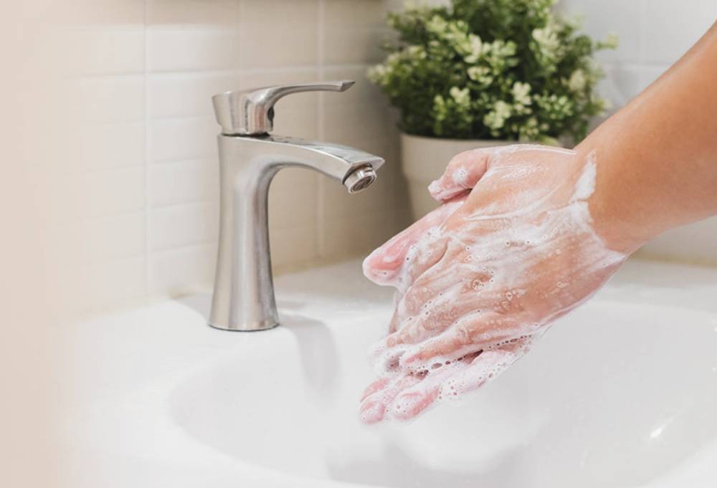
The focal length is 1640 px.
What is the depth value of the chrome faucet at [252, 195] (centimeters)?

Roughly 111.9 cm.

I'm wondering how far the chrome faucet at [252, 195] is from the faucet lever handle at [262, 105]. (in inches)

I get 2.5 in.

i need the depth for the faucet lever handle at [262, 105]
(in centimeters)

It's about 110.0 cm away.

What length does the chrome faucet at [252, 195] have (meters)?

It measures roughly 0.171 m.

